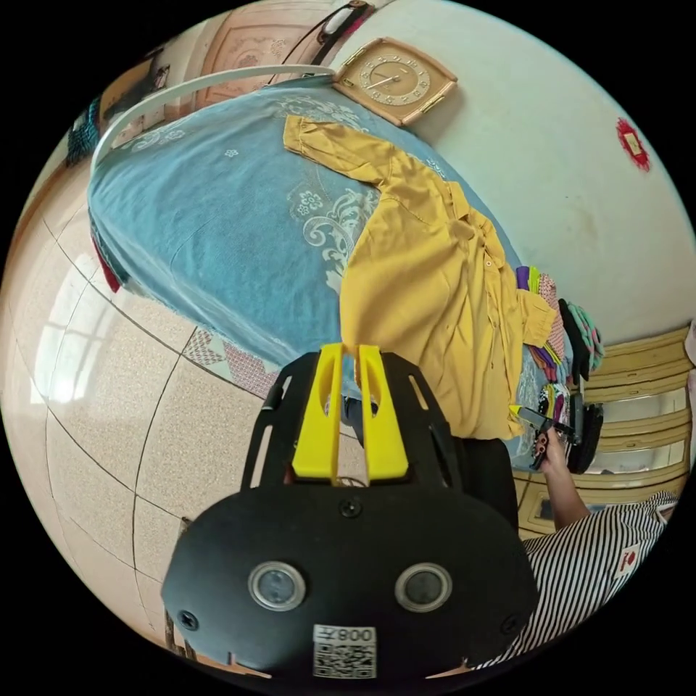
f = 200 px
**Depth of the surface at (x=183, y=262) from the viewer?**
Depth: 19.6 cm.

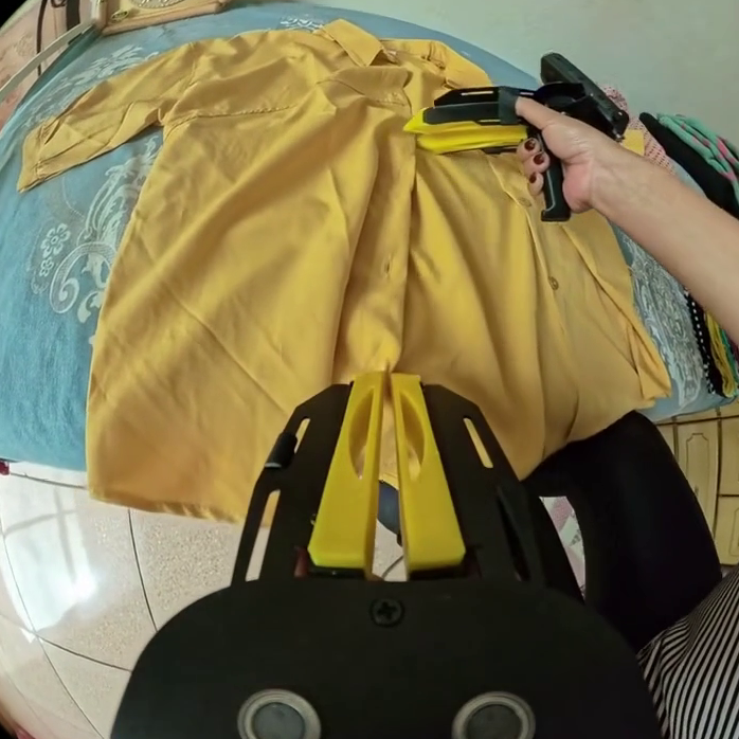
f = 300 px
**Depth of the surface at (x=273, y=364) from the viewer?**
Depth: 21.1 cm.

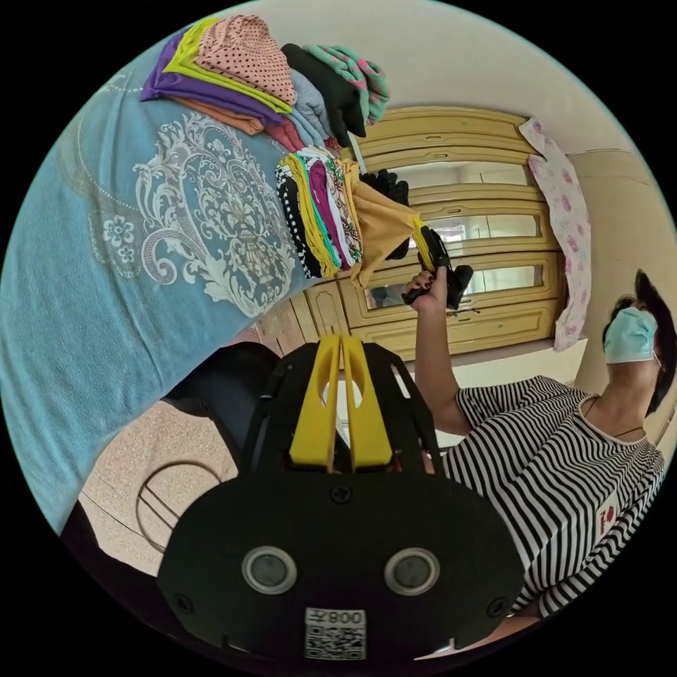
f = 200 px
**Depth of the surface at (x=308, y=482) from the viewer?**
Depth: 5.0 cm.

